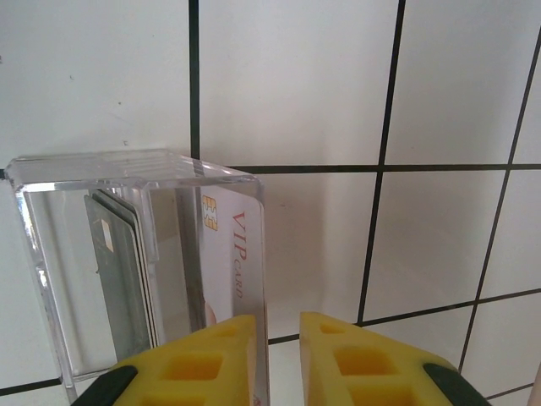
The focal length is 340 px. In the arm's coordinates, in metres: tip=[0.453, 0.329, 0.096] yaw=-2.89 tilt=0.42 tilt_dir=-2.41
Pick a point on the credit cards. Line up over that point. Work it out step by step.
Credit cards: at (224, 255)
Going straight down, the gripper lands at: (260, 305)
Offset right in the picture ≈ -0.007 m
Offset up in the picture ≈ 0.012 m
Picture right, in the arm's axes = (cos(yaw), sin(yaw)) = (cos(-2.89), sin(-2.89)) = (-0.969, -0.249)
Picture up, in the arm's axes = (-sin(yaw), cos(yaw)) = (0.249, -0.969)
Move = offset right · picture right + offset up · picture up = -0.007 · (-0.969, -0.249) + 0.012 · (0.249, -0.969) = (0.010, -0.010) m
Goal = tip + move = (0.453, 0.329) + (0.010, -0.010) = (0.463, 0.319) m
Length of the move = √(0.010² + (-0.010)²) = 0.014 m
Lined up already (within 0.02 m)? 0.014 < 0.02, so yes
